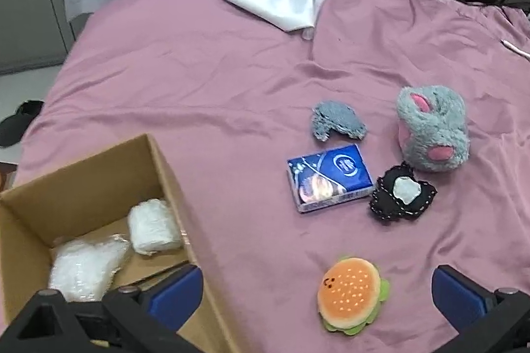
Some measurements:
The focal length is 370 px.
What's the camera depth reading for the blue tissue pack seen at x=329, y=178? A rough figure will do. 34 centimeters.
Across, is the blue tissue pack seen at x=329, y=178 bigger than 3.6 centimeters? yes
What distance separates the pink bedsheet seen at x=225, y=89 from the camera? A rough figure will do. It's about 42 centimeters away.
